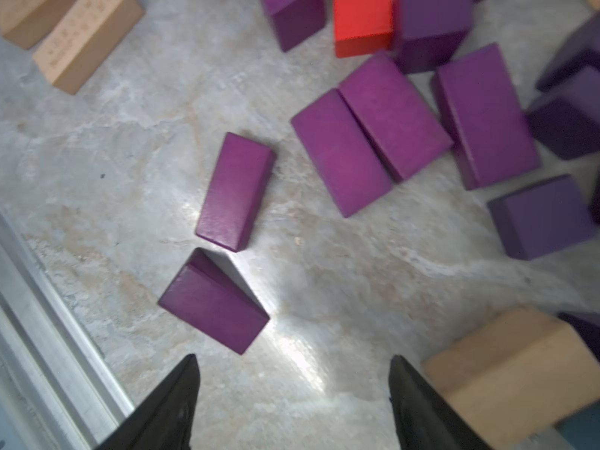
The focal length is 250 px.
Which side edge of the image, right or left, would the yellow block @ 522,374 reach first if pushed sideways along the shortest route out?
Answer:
right
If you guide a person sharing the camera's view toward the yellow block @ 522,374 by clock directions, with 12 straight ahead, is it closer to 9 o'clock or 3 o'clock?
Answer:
3 o'clock
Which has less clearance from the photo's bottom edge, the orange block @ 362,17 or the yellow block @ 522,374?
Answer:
the yellow block
